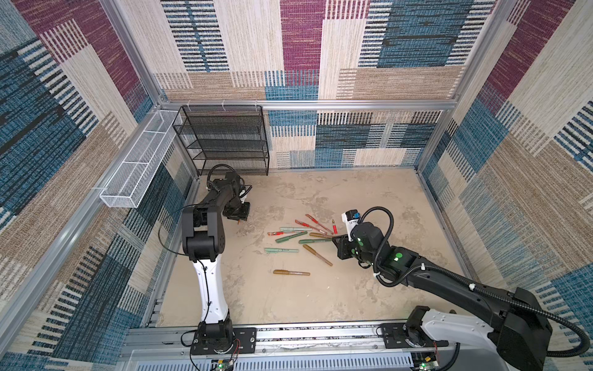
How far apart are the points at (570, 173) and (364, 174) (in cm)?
71.6
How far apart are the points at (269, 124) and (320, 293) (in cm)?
73.6
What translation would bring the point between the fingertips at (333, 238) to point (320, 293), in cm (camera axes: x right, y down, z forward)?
-4.4, 20.3, 3.3
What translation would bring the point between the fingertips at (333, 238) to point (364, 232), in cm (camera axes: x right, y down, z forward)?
4.9, -5.5, -20.8
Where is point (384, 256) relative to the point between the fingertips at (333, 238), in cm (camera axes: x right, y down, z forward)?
10.2, 0.8, -20.0
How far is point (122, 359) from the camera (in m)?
0.73
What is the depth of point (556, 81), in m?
0.59
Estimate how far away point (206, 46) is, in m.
0.80
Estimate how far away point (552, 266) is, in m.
0.62
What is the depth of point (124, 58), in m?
0.78
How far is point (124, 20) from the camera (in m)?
0.74
